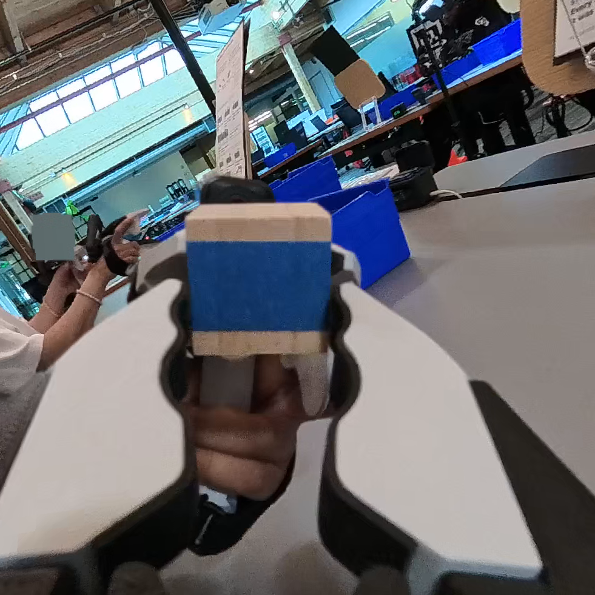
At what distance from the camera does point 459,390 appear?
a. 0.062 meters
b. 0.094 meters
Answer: b.
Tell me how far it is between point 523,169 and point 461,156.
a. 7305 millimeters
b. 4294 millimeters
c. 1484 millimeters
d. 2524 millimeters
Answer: d.
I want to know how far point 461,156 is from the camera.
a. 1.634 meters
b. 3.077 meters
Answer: b.
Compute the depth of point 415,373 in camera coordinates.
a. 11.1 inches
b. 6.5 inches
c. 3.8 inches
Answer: c.
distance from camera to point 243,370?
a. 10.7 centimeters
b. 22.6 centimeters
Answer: b.
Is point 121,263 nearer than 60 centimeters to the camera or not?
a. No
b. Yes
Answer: a.
